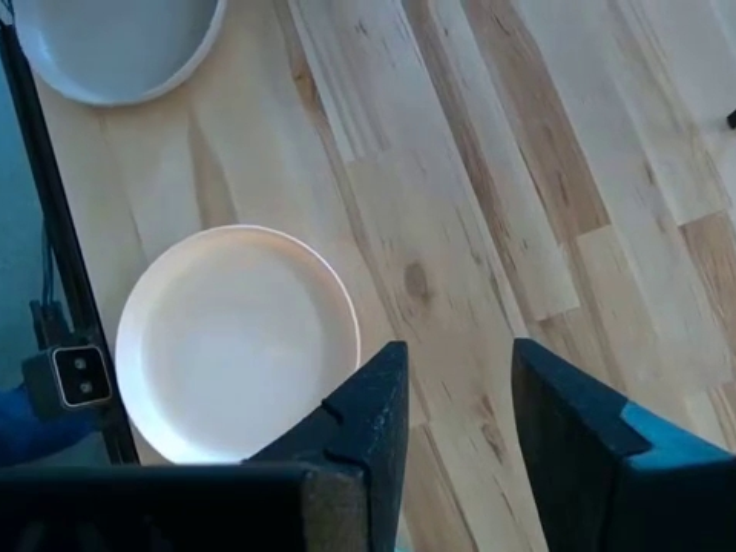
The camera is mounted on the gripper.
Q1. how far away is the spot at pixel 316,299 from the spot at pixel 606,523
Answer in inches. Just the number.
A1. 13

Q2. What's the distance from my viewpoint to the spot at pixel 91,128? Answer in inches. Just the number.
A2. 17

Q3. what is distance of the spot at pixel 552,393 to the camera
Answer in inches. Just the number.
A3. 3

